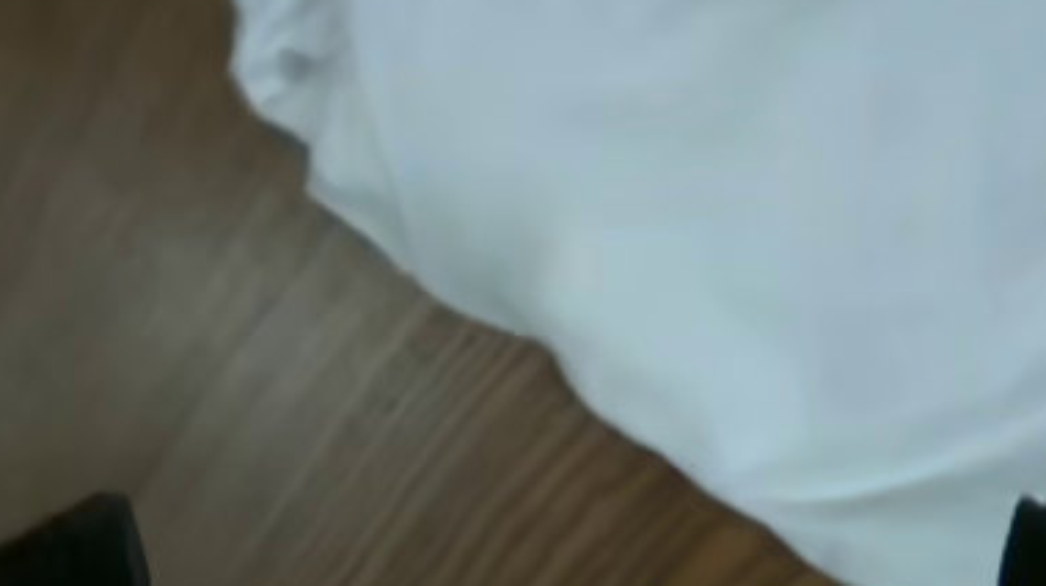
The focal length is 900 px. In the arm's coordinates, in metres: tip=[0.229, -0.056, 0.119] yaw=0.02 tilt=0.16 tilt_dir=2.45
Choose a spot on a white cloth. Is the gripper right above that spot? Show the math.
White cloth: pixel (873, 61)
Spot straight below the gripper: (665, 183)
Offset right in the picture: about 0.047 m
Offset up in the picture: about 0.031 m
Picture right, in the arm's axes = (cos(yaw), sin(yaw)) = (cos(0.02), sin(0.02)) = (1.000, 0.020)
Picture up, in the arm's axes = (-sin(yaw), cos(yaw)) = (-0.020, 1.000)
Move = offset right * picture right + offset up * picture up = 0.047 * (1.000, 0.020) + 0.031 * (-0.020, 1.000) = (0.046, 0.032) m
Target = tip + move = (0.229, -0.056) + (0.046, 0.032) = (0.275, -0.024) m
Distance to move = sqrt(0.046^2 + 0.032^2) = 0.056 m
Lined up (within 0.02 m)? 0.056 >= 0.02, so no
